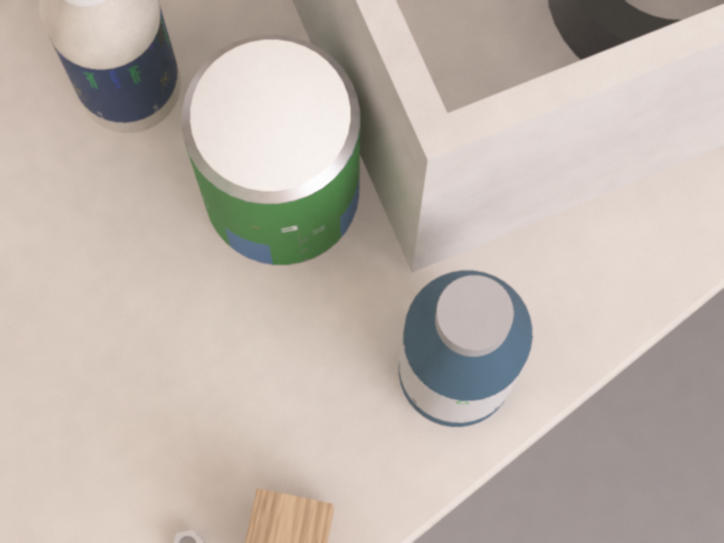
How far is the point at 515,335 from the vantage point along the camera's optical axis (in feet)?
2.091

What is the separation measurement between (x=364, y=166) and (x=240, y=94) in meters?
0.122

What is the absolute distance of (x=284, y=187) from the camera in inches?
25.26

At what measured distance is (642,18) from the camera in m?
0.724

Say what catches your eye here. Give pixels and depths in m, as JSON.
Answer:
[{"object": "bottle", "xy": [463, 347], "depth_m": 0.613}]

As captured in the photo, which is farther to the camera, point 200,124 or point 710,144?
point 710,144

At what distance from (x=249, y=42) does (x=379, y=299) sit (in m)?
0.149

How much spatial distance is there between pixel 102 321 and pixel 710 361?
106.8 centimetres

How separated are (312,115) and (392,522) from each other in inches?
7.65

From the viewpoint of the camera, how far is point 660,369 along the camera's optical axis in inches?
66.19

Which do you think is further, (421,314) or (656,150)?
(656,150)

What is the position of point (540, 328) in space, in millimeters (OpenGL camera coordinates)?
(84, -27, -740)

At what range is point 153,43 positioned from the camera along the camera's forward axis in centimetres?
68.8

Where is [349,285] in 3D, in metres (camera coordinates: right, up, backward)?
(-0.006, -0.007, -0.745)

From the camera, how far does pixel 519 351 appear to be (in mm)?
642

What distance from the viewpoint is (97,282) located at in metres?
0.745

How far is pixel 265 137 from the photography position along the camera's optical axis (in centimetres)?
64.7
